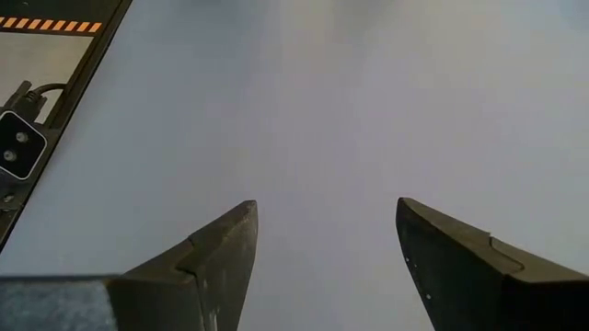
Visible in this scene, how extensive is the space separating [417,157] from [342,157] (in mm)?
72

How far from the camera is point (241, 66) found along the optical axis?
34.1 cm

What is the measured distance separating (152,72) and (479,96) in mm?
365

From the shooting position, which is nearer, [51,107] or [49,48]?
[51,107]

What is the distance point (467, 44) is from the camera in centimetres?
38.1

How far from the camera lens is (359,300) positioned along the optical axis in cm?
21.9

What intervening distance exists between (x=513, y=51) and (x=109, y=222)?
488mm

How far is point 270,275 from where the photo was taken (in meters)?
0.225

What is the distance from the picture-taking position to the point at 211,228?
0.081 meters

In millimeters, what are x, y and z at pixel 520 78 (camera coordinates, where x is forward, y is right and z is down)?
(351, 268, -104)

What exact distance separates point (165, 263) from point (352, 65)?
33.2 centimetres

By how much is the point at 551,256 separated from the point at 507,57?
0.253 metres

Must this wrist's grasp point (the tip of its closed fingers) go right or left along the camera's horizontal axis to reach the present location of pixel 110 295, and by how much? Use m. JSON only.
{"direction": "left", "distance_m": 0.033}

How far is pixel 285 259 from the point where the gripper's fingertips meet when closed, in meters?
0.135

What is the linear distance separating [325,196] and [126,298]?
0.228 metres

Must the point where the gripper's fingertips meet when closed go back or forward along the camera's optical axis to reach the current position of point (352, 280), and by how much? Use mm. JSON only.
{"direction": "forward", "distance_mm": 117}

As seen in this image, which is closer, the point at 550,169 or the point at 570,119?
the point at 550,169

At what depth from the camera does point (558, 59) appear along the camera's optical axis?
0.374 meters

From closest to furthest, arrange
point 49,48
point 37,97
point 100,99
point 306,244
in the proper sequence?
point 306,244
point 37,97
point 100,99
point 49,48

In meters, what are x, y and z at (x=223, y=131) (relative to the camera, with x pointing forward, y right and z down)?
(0.291, -0.069, -0.033)

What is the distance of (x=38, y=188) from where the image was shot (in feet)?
0.829

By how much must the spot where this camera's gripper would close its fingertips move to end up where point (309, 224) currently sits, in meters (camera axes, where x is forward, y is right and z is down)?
(0.138, 0.002, 0.030)

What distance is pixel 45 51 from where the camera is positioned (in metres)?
0.341

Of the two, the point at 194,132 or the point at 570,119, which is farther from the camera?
the point at 570,119

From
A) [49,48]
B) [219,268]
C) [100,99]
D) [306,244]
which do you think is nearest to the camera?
[219,268]

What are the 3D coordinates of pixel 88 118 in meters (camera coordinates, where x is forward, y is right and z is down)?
(0.294, -0.203, -0.047)

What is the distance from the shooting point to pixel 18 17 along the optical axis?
37.0 cm
